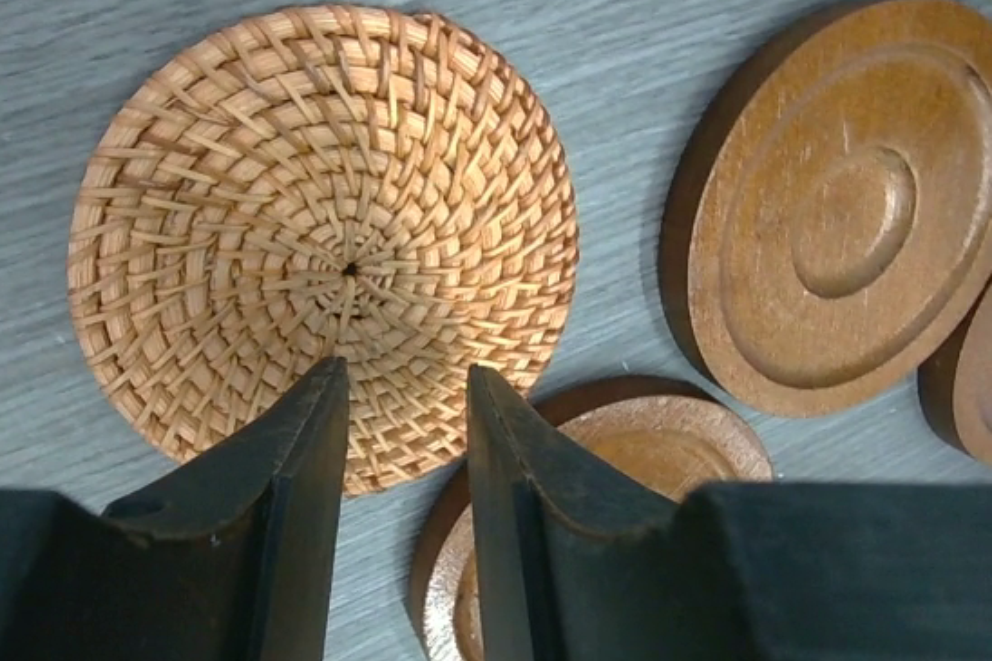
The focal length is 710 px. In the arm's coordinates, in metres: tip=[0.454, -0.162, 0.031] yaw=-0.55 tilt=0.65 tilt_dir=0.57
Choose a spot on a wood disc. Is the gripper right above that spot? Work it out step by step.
Wood disc: pixel (958, 373)
Going straight down, the gripper lands at: (390, 356)
Gap right in the picture ≈ 0.176 m
Gap up in the picture ≈ -0.025 m
Picture right, in the arm's axes = (cos(yaw), sin(yaw)) = (cos(-0.55), sin(-0.55)) = (0.853, -0.523)
Picture up, in the arm's axes = (-sin(yaw), cos(yaw)) = (0.523, 0.853)
Move = gap right · picture right + gap up · picture up = 0.176 · (0.853, -0.523) + (-0.025) · (0.523, 0.853) = (0.137, -0.113) m
New position = tip + move = (0.454, -0.162) + (0.137, -0.113) = (0.591, -0.275) m
Length of the move = √(0.137² + (-0.113)²) = 0.178 m
Lined up (within 0.02 m)? 0.178 ≥ 0.02, so no
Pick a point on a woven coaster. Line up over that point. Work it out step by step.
Woven coaster: pixel (333, 180)
Going straight down, the gripper lands at: (390, 356)
Gap right in the picture ≈ -0.012 m
Gap up in the picture ≈ 0.040 m
Picture right, in the arm's axes = (cos(yaw), sin(yaw)) = (cos(-0.55), sin(-0.55)) = (0.853, -0.523)
Picture up, in the arm's axes = (-sin(yaw), cos(yaw)) = (0.523, 0.853)
Move = gap right · picture right + gap up · picture up = -0.012 · (0.853, -0.523) + 0.040 · (0.523, 0.853) = (0.011, 0.040) m
New position = tip + move = (0.454, -0.162) + (0.011, 0.040) = (0.465, -0.122) m
Length of the move = √(0.011² + 0.040²) = 0.041 m
Already lined up (within 0.02 m)? 0.041 ≥ 0.02, so no
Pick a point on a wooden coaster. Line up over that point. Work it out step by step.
Wooden coaster: pixel (824, 252)
Going straight down, the gripper lands at: (390, 356)
Gap right in the picture ≈ 0.118 m
Gap up in the picture ≈ 0.016 m
Picture right, in the arm's axes = (cos(yaw), sin(yaw)) = (cos(-0.55), sin(-0.55)) = (0.853, -0.523)
Picture up, in the arm's axes = (-sin(yaw), cos(yaw)) = (0.523, 0.853)
Move = gap right · picture right + gap up · picture up = 0.118 · (0.853, -0.523) + 0.016 · (0.523, 0.853) = (0.109, -0.048) m
New position = tip + move = (0.454, -0.162) + (0.109, -0.048) = (0.563, -0.210) m
Length of the move = √(0.109² + (-0.048)²) = 0.119 m
Already lined up (within 0.02 m)? 0.119 ≥ 0.02, so no
